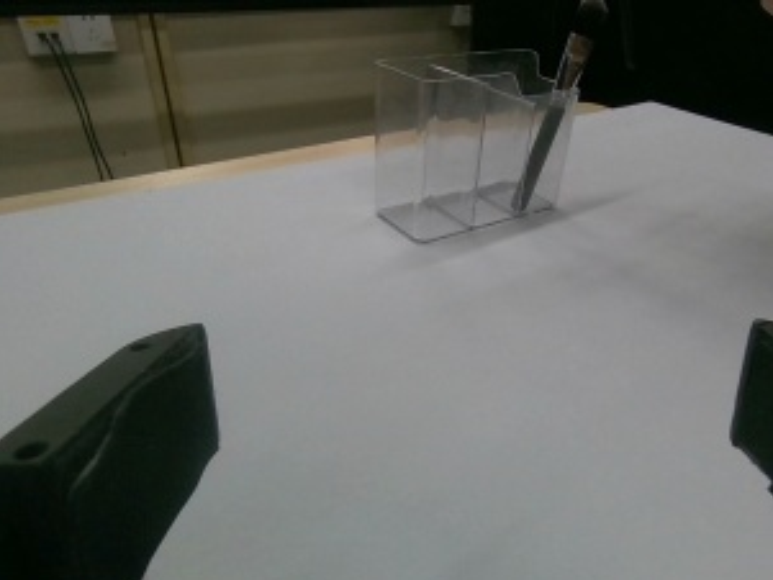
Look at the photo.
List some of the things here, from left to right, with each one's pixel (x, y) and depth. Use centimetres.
white power outlet: [78, 34]; 119.1 cm
clear plastic organizer: [466, 142]; 33.1 cm
paintbrush: [576, 44]; 35.0 cm

